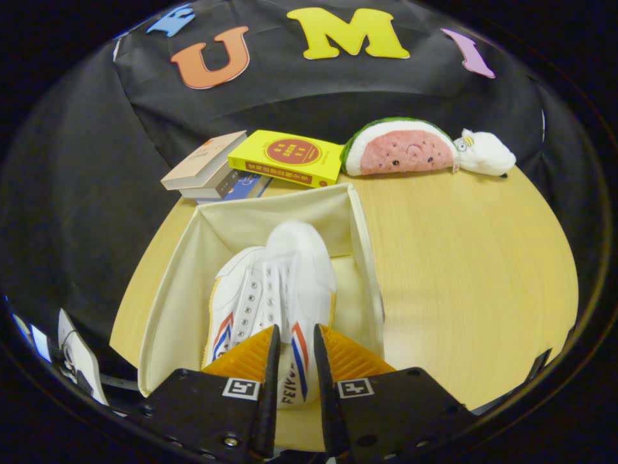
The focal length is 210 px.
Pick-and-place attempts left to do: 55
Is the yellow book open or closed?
Closed
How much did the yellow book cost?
Can't tell from the photo.
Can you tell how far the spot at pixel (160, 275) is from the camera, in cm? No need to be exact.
Its depth is about 38 cm.
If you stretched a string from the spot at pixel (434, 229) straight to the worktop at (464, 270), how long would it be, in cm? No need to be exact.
Estimated: 11 cm.
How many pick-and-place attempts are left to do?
There are 55 pick-and-place attempts left to do.
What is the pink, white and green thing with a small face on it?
It is a plush toy shaped like a slice of watermelon.
